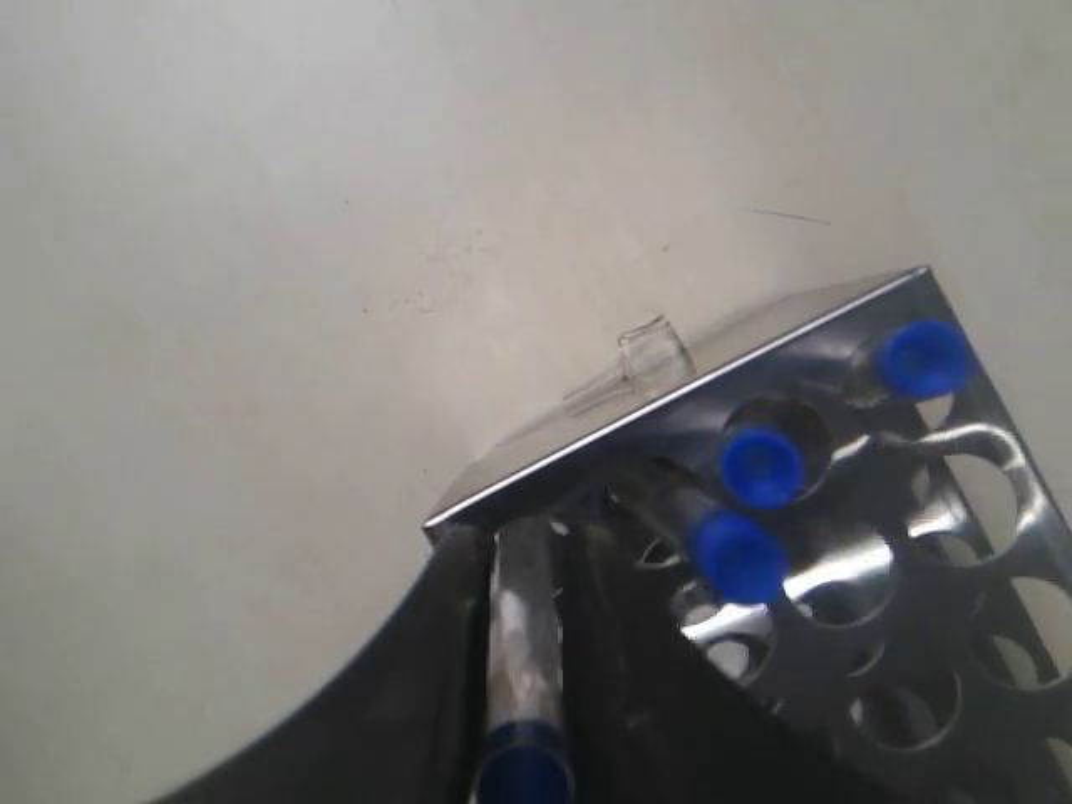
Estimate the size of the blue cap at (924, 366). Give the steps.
Real span ≈ 1.2 cm
Edges: (917, 321), (930, 397)
Span in pixels = √((930 − 917)² + (397 − 321)²) = 77 px
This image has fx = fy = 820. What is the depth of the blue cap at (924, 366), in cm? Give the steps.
Depth = focal length × real span / span in pixels = 820 × 1.2 / 77 = 12.8 cm
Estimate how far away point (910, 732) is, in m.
0.160
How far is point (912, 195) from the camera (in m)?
0.247
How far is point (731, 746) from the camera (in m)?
0.067
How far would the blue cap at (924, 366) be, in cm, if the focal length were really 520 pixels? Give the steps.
Depth = focal length × real span / span in pixels = 520 × 1.2 / 77 = 8.1 cm
